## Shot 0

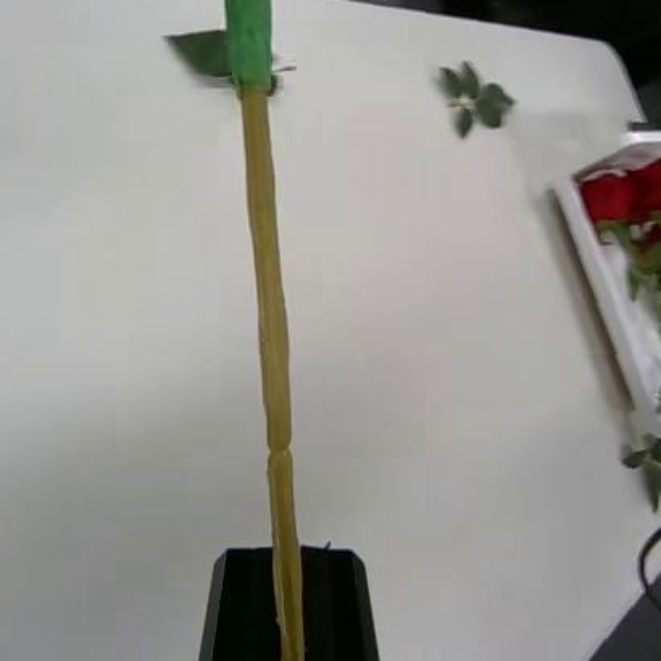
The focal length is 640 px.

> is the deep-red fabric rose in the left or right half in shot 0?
right
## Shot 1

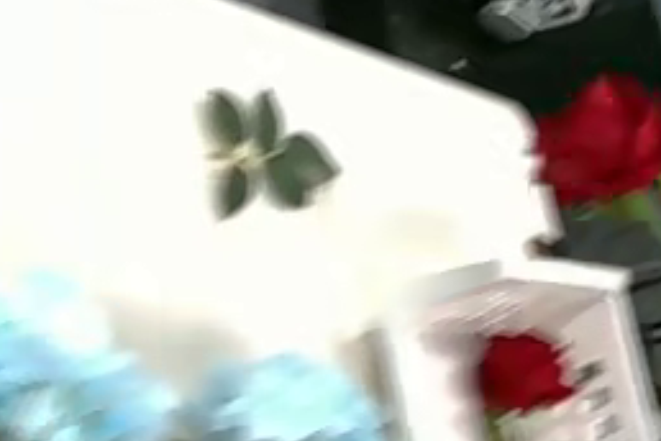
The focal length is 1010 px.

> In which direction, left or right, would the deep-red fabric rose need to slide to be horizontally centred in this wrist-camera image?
left
